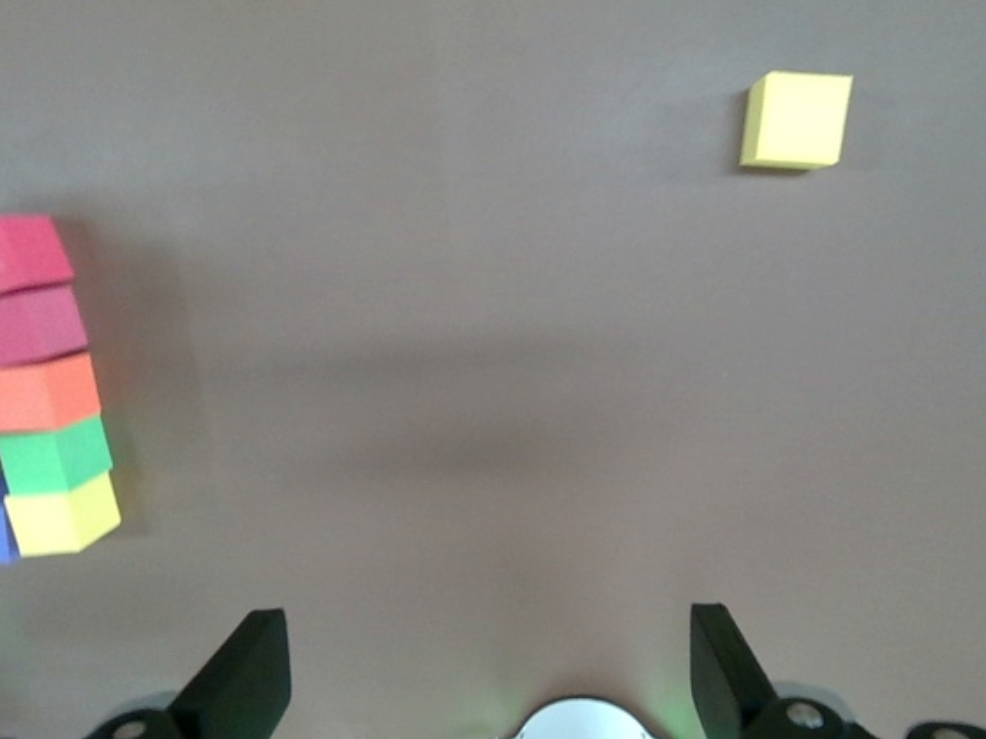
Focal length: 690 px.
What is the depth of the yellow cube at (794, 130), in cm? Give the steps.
Actual size ≈ 6.9 cm
Edge pixels: (789, 168), (803, 72)
Size in the image = √((803 − 789)² + (168 − 72)²) = 97 px
Distance = focal length × actual size / size in the image = 690 × 6.9 / 97 = 49.1 cm
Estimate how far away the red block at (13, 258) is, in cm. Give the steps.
Actual size ≈ 6.3 cm
Edge pixels: (5, 216), (20, 289)
Size in the image = √((20 − 5)² + (289 − 216)²) = 75 px
Distance = focal length × actual size / size in the image = 690 × 6.3 / 75 = 58.0 cm
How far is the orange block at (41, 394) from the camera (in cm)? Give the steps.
Actual size ≈ 6.2 cm
Edge pixels: (37, 363), (47, 429)
Size in the image = √((47 − 37)² + (429 − 363)²) = 67 px
Distance = focal length × actual size / size in the image = 690 × 6.2 / 67 = 63.9 cm
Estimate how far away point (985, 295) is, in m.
0.579
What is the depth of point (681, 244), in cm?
59.3
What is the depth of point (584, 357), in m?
0.623
